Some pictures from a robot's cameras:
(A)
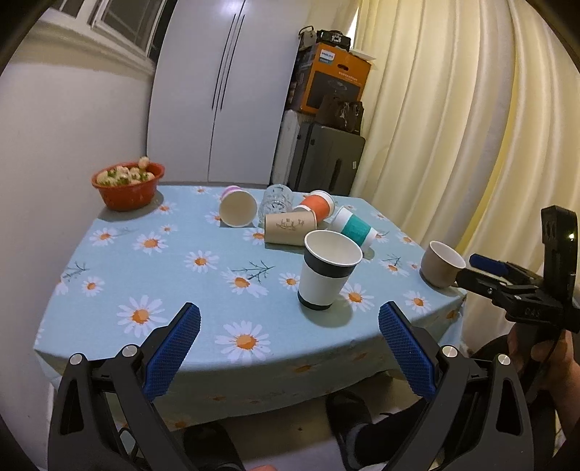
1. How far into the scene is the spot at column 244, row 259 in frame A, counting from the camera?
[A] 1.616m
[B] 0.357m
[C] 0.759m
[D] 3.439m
[B]
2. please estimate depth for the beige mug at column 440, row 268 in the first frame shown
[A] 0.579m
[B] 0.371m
[B]
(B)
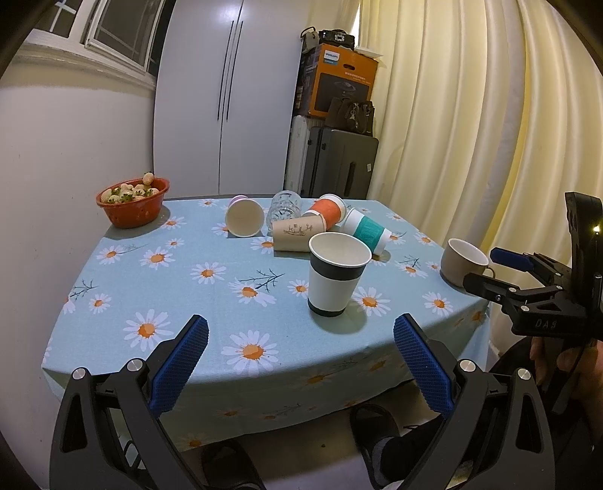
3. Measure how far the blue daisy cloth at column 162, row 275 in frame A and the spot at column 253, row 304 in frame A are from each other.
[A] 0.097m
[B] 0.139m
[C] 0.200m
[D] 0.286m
[B]
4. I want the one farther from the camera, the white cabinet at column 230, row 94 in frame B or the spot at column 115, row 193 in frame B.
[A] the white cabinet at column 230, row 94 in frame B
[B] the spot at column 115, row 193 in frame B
[A]
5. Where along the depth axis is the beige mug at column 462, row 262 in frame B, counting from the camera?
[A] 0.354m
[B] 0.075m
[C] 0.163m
[A]
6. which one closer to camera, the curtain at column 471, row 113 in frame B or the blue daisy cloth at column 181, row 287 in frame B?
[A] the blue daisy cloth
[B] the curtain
[A]
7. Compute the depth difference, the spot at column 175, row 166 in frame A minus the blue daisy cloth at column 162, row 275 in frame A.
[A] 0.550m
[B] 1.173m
[B]
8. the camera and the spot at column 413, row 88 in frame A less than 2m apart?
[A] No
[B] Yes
[B]
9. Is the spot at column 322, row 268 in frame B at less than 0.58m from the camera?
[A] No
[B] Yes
[B]
